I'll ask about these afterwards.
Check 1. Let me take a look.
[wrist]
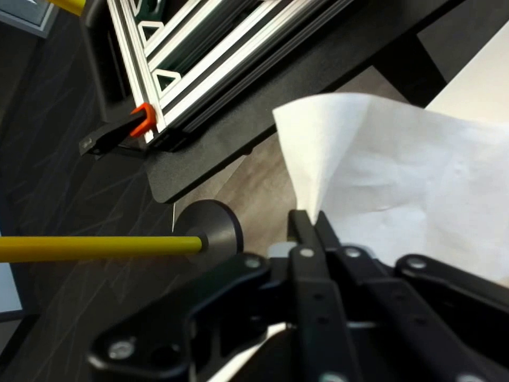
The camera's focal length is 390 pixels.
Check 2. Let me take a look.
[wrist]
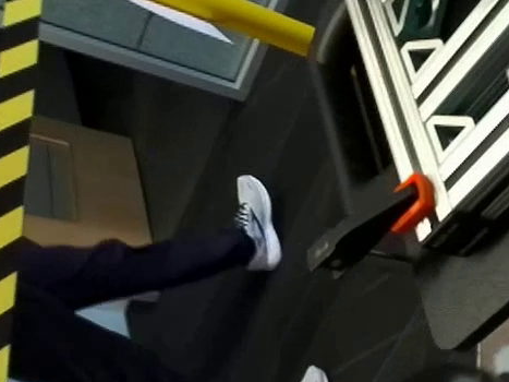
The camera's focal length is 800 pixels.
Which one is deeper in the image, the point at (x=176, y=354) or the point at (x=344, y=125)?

The point at (x=176, y=354)

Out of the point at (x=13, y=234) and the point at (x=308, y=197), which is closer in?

The point at (x=13, y=234)

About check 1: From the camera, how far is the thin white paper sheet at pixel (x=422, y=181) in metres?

Approx. 0.19 m

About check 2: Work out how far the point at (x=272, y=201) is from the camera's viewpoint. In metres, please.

Approx. 2.76 m

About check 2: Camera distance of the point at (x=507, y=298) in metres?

Approx. 0.48 m

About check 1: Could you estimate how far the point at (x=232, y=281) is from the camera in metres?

Approx. 0.11 m

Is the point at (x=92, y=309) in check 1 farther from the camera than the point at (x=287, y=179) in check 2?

Nope

